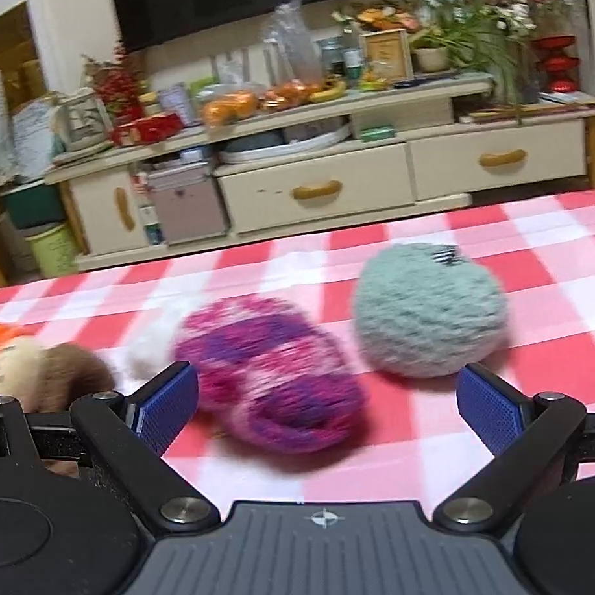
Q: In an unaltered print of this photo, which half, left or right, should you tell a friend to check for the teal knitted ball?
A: right
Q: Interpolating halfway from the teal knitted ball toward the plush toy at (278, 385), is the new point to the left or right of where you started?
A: left
